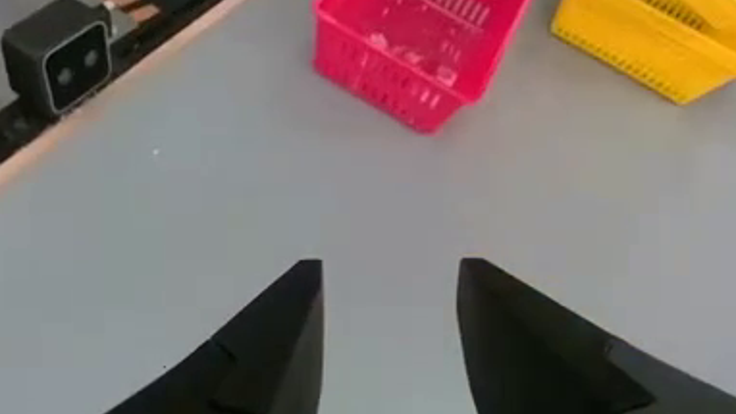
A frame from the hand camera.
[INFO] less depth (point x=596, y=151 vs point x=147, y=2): point x=596, y=151
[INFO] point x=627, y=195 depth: 43.8 centimetres
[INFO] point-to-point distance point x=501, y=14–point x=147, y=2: 125.7 centimetres
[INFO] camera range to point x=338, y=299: 32.8 centimetres
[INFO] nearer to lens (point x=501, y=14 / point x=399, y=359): point x=399, y=359
